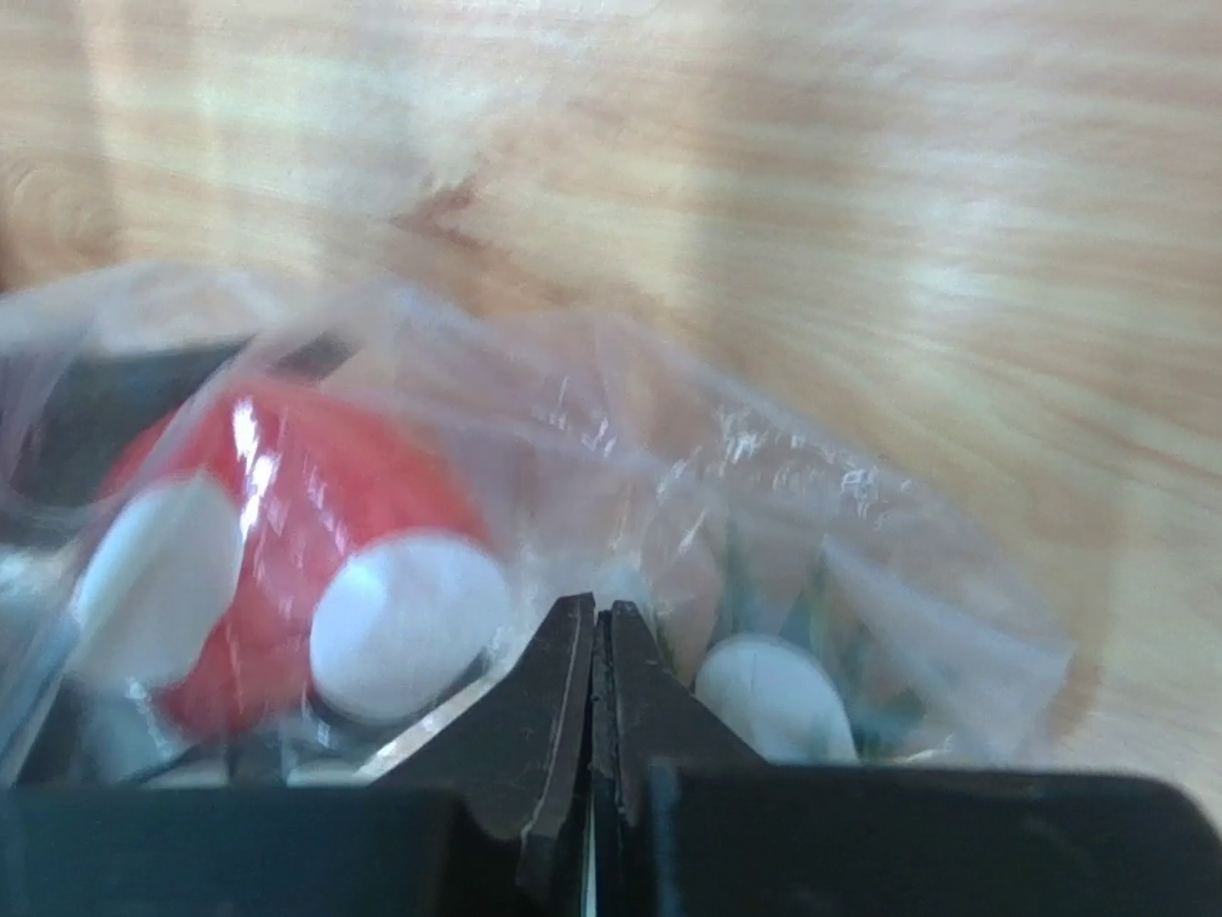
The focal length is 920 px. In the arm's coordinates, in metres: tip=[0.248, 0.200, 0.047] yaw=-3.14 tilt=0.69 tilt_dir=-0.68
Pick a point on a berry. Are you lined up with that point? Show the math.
Berry: pixel (270, 536)
Spot straight below the gripper: (628, 583)
Gap right in the image ≈ -0.051 m
Gap up in the image ≈ 0.010 m
Image right, in the arm's axes = (cos(yaw), sin(yaw)) = (cos(-3.14), sin(-3.14)) = (-1.000, -0.002)
Image up, in the arm's axes = (-sin(yaw), cos(yaw)) = (0.002, -1.000)
Move = gap right × image right + gap up × image up = -0.051 × (-1.000, -0.002) + 0.010 × (0.002, -1.000) = (0.051, -0.010) m
Target = tip + move = (0.248, 0.200) + (0.051, -0.010) = (0.299, 0.190) m
Distance to move = √(0.051² + (-0.010)²) = 0.052 m
Lined up (within 0.02 m)? 0.052 ≥ 0.02, so no
